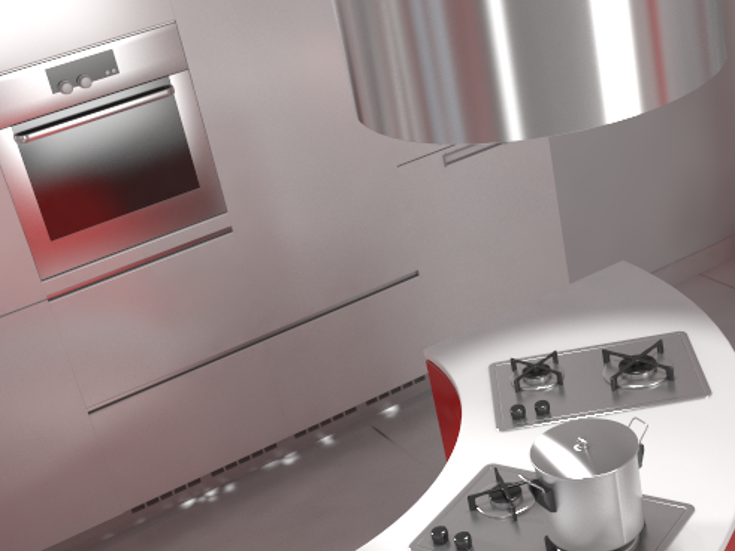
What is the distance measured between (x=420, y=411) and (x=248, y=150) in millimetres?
1141

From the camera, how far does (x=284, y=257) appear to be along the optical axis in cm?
428

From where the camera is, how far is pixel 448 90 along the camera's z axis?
2026 mm

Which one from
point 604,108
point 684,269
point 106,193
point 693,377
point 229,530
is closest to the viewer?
point 604,108

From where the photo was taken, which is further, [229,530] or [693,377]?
[229,530]

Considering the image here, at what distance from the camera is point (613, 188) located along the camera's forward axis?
485 cm

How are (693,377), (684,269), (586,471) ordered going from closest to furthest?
1. (586,471)
2. (693,377)
3. (684,269)

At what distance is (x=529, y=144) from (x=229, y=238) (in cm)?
114

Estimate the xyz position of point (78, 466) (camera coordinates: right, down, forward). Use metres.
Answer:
(-0.89, 0.59, 4.13)

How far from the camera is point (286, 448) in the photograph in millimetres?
4539

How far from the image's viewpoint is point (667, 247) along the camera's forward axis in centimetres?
506

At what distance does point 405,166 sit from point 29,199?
48.2 inches

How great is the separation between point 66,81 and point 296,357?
1175 mm

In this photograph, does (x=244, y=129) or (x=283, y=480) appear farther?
(x=283, y=480)

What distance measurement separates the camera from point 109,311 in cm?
404

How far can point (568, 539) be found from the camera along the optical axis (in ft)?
7.38

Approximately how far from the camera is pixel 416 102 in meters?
2.07

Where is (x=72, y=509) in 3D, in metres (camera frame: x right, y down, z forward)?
(-0.92, 0.73, 4.16)

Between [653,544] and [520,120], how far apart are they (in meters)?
0.81

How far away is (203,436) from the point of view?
4315 mm

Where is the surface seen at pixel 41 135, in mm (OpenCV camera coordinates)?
(-897, -384, 3765)

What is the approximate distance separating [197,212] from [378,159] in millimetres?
632
